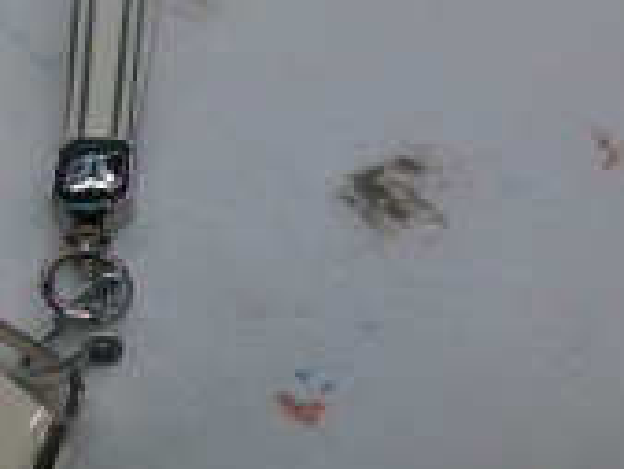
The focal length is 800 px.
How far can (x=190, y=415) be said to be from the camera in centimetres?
14.4

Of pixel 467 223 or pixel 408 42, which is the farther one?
pixel 408 42

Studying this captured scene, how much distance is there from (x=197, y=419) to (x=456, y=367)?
0.164 feet

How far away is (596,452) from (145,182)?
0.104 metres

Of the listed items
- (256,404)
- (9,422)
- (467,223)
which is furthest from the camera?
(467,223)

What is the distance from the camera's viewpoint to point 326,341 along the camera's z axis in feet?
0.511

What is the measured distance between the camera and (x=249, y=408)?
146mm

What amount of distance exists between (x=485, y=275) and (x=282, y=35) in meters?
0.081

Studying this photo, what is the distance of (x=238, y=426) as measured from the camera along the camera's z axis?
144 mm

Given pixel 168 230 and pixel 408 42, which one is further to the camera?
pixel 408 42

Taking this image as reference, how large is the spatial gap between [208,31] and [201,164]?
0.043m

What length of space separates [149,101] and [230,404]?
0.077 metres

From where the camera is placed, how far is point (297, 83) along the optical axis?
0.194 m

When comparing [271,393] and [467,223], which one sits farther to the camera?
[467,223]

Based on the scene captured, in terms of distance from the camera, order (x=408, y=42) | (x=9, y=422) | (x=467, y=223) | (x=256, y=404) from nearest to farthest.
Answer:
(x=9, y=422)
(x=256, y=404)
(x=467, y=223)
(x=408, y=42)

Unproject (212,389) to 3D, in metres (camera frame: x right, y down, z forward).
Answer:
(-0.018, 0.028, 0.148)

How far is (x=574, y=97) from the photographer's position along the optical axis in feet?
0.662

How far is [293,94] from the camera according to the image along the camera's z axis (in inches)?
7.55

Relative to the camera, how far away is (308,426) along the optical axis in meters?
0.146

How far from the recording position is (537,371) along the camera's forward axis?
0.157m

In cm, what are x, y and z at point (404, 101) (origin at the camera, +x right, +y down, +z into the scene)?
(2.2, -3.2, 19.4)

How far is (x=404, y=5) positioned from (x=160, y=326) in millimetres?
114

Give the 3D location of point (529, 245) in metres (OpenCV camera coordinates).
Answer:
(0.046, 0.002, 0.174)
